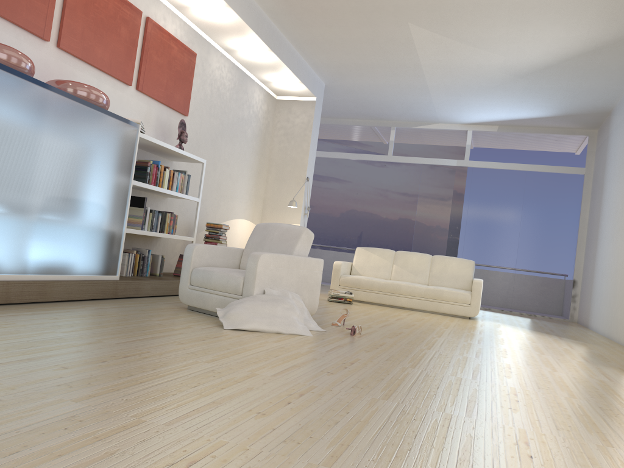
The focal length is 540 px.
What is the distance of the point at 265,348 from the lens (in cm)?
327

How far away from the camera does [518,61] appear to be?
7362 millimetres

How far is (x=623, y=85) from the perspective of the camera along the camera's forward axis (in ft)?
25.3

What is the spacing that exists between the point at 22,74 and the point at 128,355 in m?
2.19

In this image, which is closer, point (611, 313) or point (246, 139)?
point (611, 313)

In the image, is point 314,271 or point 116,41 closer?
point 314,271

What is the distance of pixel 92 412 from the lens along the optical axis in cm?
175

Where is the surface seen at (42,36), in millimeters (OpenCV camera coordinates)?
(-2242, -1648, 4503)

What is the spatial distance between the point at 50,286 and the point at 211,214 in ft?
12.1

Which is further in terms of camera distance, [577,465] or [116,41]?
[116,41]

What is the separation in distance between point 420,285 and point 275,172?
10.3 feet

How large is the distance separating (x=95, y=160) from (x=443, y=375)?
3.11 metres

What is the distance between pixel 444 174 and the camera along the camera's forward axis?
1086cm

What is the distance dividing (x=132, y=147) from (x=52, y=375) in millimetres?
3004

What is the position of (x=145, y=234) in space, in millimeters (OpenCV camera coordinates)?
(-1674, 3, 5428)

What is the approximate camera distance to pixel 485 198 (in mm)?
10573

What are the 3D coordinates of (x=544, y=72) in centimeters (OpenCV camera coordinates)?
(329, -228, 765)

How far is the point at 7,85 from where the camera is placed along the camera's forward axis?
350cm

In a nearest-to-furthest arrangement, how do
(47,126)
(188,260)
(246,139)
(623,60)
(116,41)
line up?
(47,126)
(188,260)
(116,41)
(623,60)
(246,139)

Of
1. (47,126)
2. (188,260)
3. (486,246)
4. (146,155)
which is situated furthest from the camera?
(486,246)

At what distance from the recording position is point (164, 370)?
2.43 m

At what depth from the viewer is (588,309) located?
8.87 metres

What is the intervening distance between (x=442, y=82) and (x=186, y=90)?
163 inches
